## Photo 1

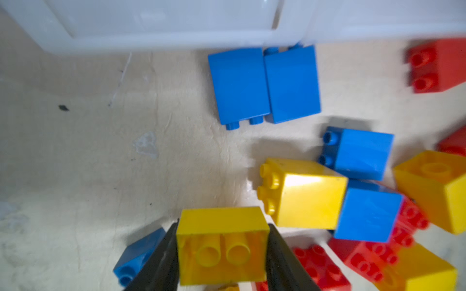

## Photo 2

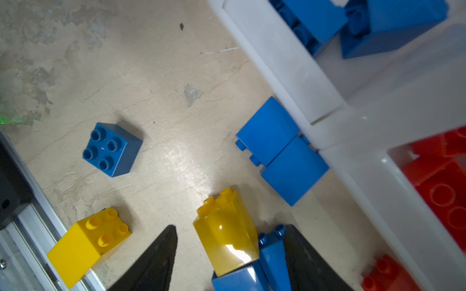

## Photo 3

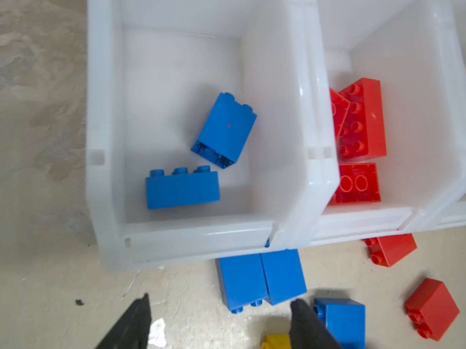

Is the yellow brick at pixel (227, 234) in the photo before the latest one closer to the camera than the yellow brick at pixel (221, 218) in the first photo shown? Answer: no
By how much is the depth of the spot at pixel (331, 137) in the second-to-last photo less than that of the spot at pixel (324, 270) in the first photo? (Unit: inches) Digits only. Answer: 1.0
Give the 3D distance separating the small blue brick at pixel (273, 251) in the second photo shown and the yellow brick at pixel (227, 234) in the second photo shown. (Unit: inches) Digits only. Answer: 1.6
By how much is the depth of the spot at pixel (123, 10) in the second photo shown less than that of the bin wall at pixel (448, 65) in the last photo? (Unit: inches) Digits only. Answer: 1.6
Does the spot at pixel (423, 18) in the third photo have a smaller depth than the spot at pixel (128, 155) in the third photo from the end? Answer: no
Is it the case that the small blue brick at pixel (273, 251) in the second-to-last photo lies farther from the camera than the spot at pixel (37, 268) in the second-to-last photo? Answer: no
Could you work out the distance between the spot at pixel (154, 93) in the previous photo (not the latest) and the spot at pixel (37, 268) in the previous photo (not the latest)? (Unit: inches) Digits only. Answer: 8.2
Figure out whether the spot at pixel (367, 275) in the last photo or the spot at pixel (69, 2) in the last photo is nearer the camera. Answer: spot at pixel (69, 2) in the last photo
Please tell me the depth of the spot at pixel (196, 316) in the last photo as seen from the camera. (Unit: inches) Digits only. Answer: 7.5
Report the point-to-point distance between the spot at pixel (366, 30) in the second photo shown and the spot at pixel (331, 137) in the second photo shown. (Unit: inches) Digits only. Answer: 2.7
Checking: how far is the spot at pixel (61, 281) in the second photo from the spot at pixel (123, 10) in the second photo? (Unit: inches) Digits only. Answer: 10.1
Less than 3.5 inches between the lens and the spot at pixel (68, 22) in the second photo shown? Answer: no
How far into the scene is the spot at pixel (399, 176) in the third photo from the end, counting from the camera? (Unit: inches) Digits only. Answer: 5.0
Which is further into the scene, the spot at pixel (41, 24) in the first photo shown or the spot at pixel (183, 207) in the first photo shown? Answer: spot at pixel (183, 207) in the first photo shown
